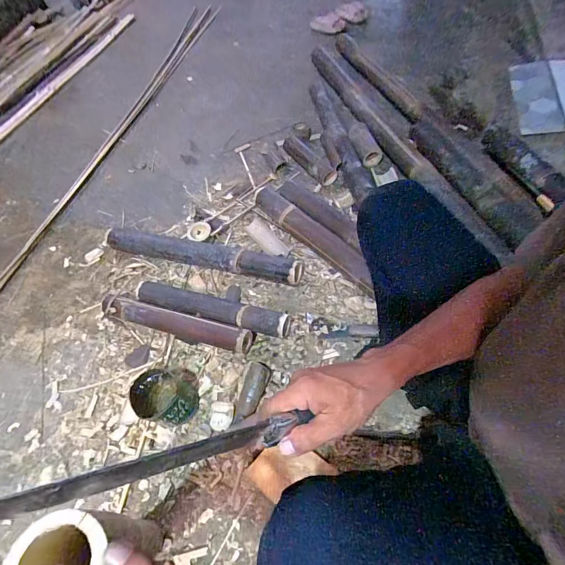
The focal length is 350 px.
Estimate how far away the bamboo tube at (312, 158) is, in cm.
116.9
